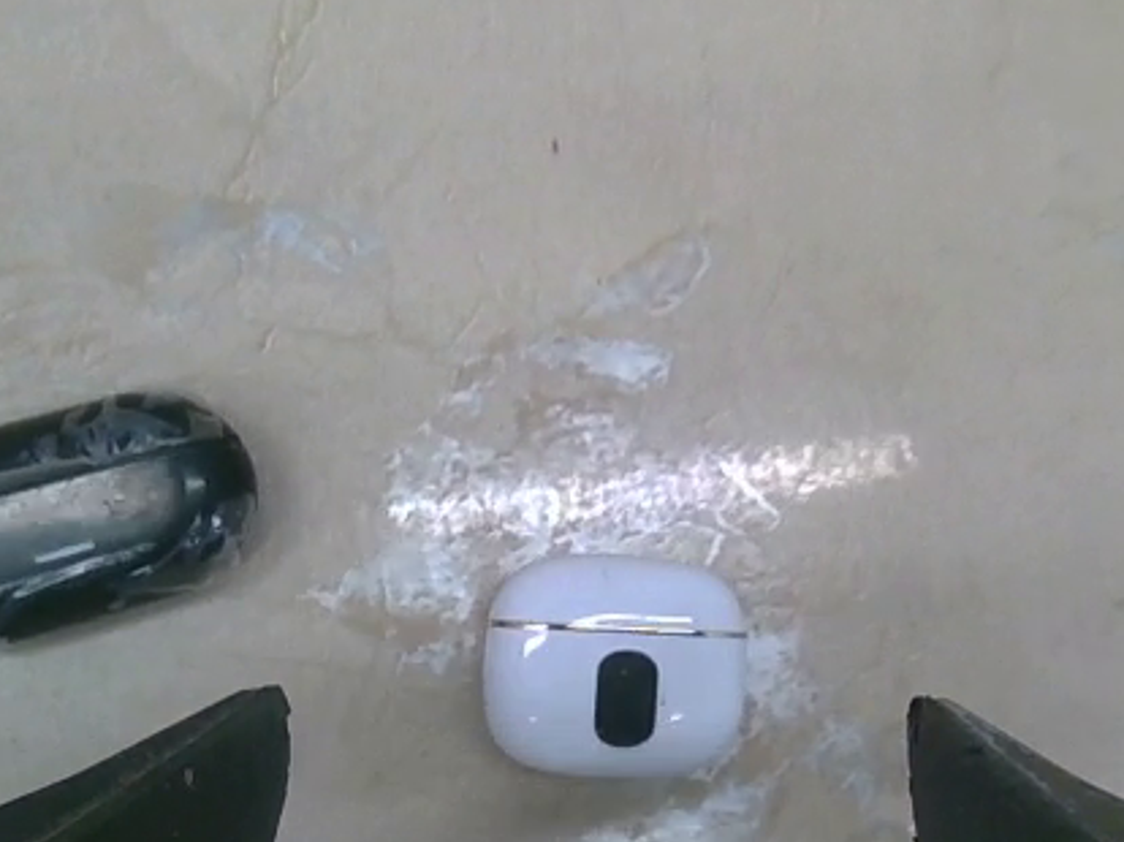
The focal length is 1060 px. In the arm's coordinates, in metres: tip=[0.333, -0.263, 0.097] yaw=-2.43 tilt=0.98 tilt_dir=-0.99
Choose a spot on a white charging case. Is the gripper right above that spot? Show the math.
White charging case: at (614, 653)
Where the gripper would land: (549, 703)
Error right in the image ~ 0.013 m
Error up in the image ~ 0.010 m
Image right, in the arm's axes = (cos(yaw), sin(yaw)) = (cos(-2.43), sin(-2.43)) = (-0.757, -0.653)
Image up, in the arm's axes = (-sin(yaw), cos(yaw)) = (0.653, -0.757)
Move = error right * image right + error up * image up = 0.013 * (-0.757, -0.653) + 0.010 * (0.653, -0.757) = (-0.003, -0.016) m
Goal = tip + move = (0.333, -0.263) + (-0.003, -0.016) = (0.330, -0.279) m
Distance to move = sqrt((-0.003)**2 + (-0.016)**2) = 0.016 m
Lined up (within 0.02 m)? 0.016 < 0.02, so yes
